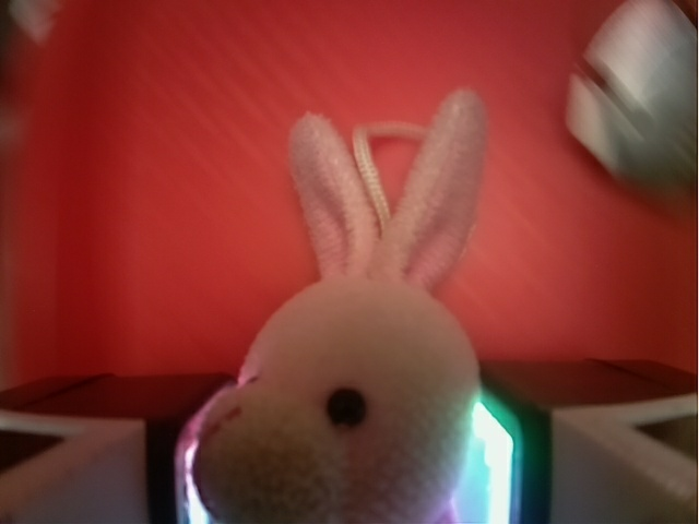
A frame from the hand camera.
(1) Camera distance of the point at (474, 90)? No need to be exact.
Solution: Depth: 89mm.
(2) Please tell me the depth of the point at (489, 170) as seen from the camera. No need to be exact.
Solution: Close to 88mm.
(3) Give me the range from the camera to the point at (119, 347). No need to be exact.
Solution: I'd estimate 98mm.
(4) Distance between the point at (474, 90) and the point at (82, 301) please
No need to be exact.
Solution: Around 122mm.
